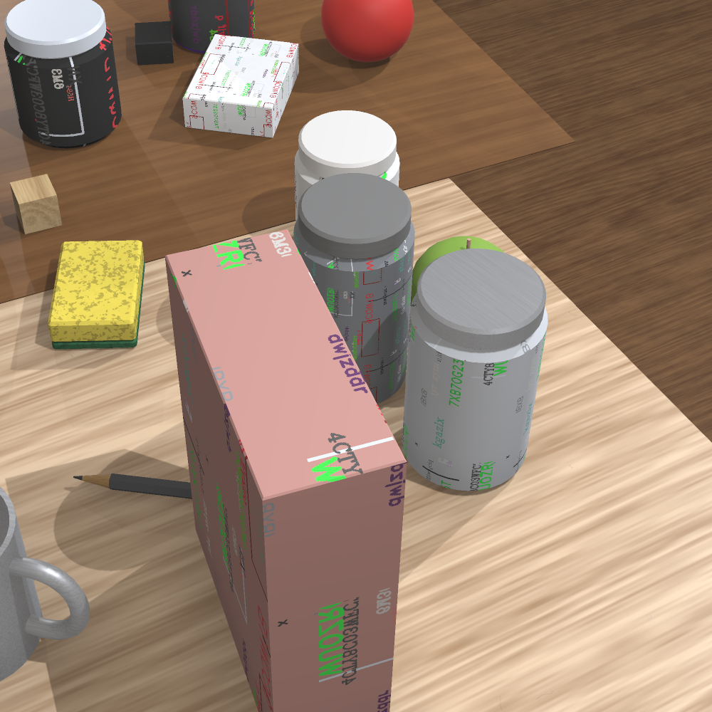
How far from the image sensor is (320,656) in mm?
594

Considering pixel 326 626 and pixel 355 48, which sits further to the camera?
pixel 355 48

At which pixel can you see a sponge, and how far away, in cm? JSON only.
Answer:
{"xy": [97, 295], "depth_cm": 85.8}

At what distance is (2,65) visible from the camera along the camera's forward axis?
1.099 metres

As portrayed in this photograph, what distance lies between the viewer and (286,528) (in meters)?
0.519

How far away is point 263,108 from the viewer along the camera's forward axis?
1.012 metres

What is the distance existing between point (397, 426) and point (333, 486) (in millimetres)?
303

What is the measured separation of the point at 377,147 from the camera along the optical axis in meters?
0.857

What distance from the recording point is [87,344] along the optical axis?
85.2 cm

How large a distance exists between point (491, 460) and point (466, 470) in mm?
16

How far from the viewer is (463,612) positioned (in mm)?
714

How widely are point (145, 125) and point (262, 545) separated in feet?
1.939

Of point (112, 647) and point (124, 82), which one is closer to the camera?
point (112, 647)

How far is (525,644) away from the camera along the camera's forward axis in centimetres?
70.0

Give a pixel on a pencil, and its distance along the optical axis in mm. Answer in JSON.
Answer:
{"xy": [140, 485], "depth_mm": 764}

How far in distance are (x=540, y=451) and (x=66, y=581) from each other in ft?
1.011

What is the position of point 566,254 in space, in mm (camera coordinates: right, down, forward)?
(383, -185, 2353)

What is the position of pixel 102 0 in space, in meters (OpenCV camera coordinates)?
(-0.232, -0.325, 1.181)

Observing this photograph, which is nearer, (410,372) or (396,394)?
(410,372)
